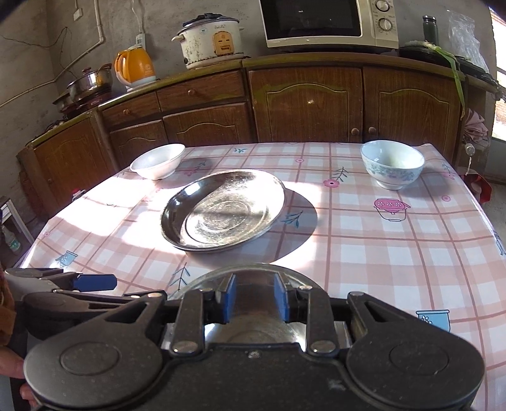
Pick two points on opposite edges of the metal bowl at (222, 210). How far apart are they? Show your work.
True size ≈ 20.9 cm
Edges: (162, 233), (283, 186)
Size in the image = sqrt((283 - 162)^2 + (233 - 186)^2) = 130 px
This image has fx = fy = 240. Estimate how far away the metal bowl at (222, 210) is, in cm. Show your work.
Depth = focal length * true size / size in the image = 240 * 20.9 / 130 = 38.6 cm
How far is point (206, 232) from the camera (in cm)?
37.4
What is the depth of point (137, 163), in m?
0.572
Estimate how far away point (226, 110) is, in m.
0.796
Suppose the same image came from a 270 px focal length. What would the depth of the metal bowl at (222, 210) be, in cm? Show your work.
Depth = focal length * true size / size in the image = 270 * 20.9 / 130 = 43.4 cm
